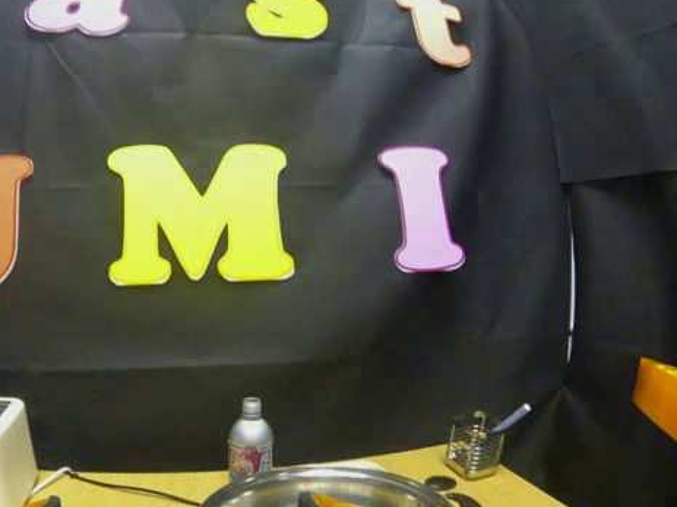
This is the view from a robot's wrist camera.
How far is the spot at pixel [186, 437] from me, looking through this camera? Roughly is fine. Roughly 768mm.
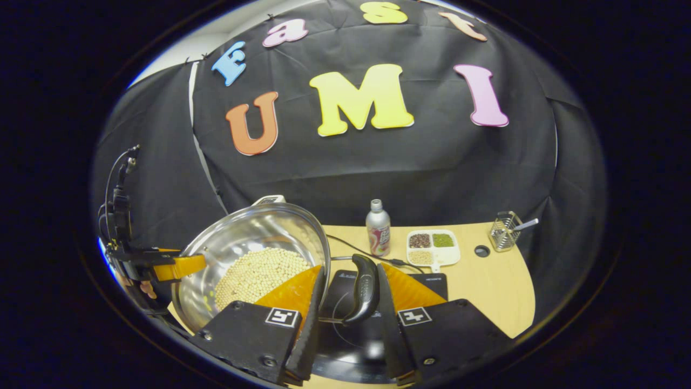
How far is the spot at pixel [259, 156] from me, looking through this camera? Roughly is fine. Roughly 696mm.
